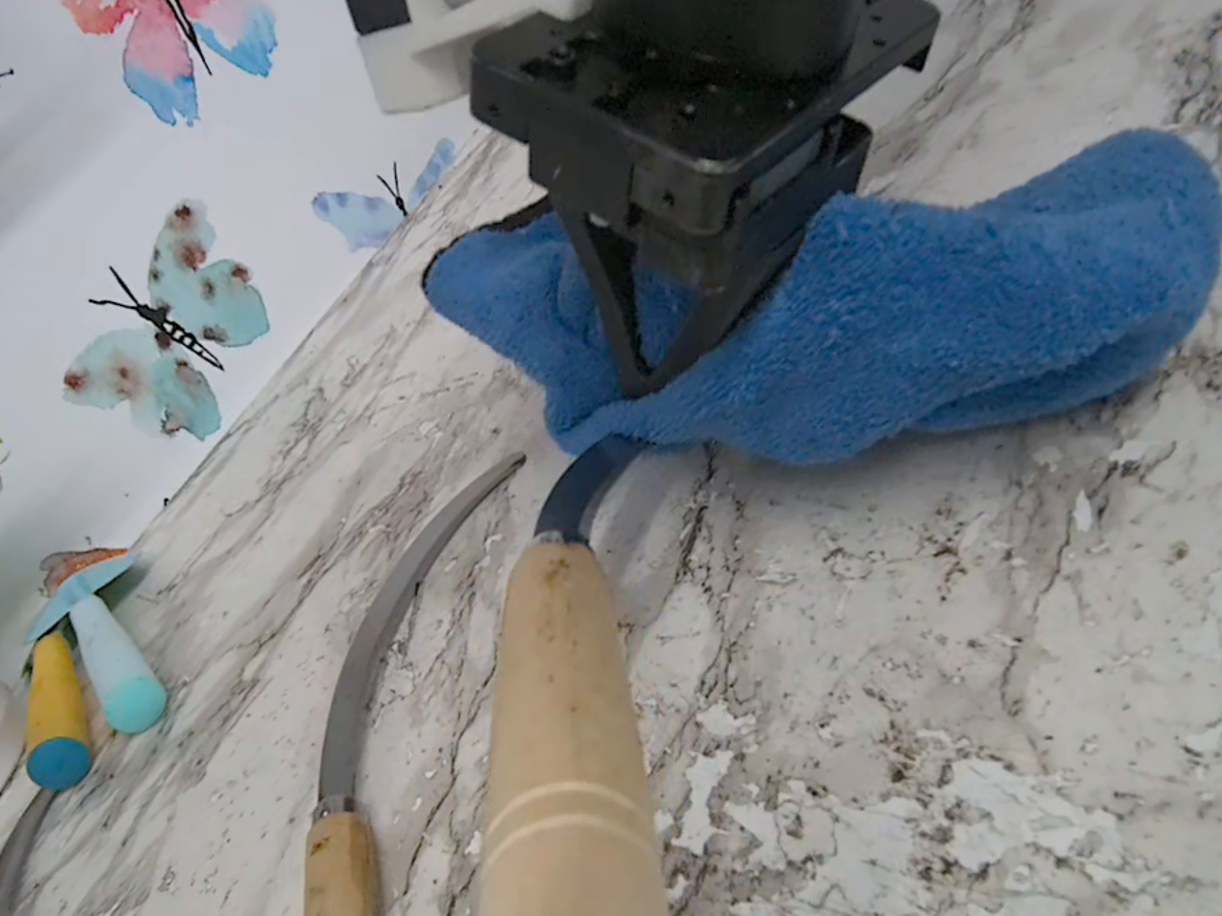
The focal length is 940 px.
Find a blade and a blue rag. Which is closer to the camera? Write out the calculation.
Blade: pixel (345, 732), depth ≈ 31.8 cm
Blue rag: pixel (1001, 311), depth ≈ 19.9 cm
Depths: 19.9 < 31.8
Answer: blue rag
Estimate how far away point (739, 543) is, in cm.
28.9
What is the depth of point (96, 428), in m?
0.582
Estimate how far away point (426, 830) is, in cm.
28.4
